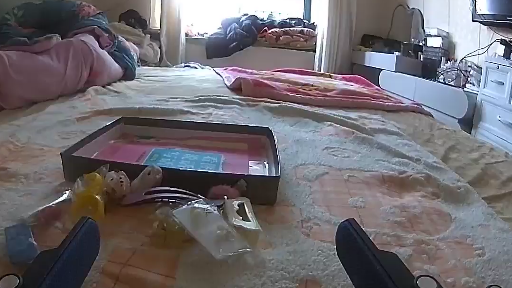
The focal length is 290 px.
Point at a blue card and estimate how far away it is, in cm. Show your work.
Pixel: (163, 157)
Endpoints: (148, 155), (222, 162)
Size in pixels = sqrt((222 - 148)^2 + (162 - 155)^2) = 74 px
True size: about 12.3 cm
Depth = focal length * true size / size in pixels = 290 * 12.3 / 74 = 48.2 cm
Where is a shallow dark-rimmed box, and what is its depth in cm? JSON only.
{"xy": [197, 157], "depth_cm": 48.5}
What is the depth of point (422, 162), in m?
0.46
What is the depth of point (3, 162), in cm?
42.4
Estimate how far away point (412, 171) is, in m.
0.43
